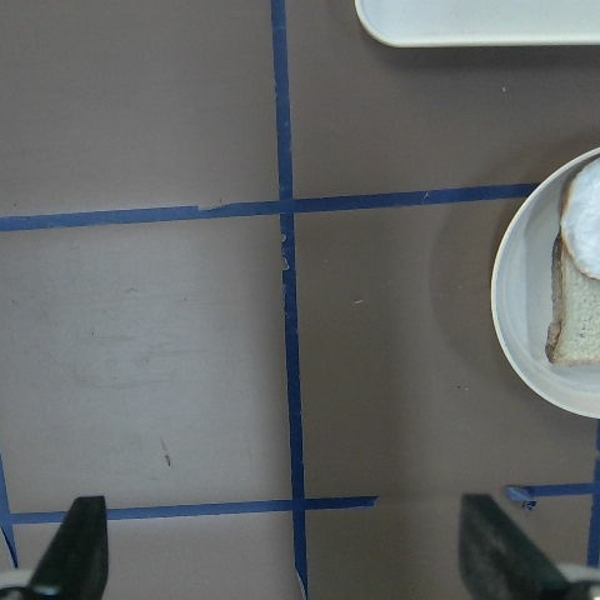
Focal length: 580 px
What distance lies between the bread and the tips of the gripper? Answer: ~35.6 centimetres.
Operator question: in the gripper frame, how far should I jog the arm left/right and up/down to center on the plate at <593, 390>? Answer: Right by 25.7 centimetres and down by 4.0 centimetres.
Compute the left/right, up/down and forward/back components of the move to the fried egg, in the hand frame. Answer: Right by 23.1 centimetres, up by 8.7 centimetres and forward by 24.5 centimetres.
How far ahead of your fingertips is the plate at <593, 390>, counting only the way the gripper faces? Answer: ~27.6 centimetres.
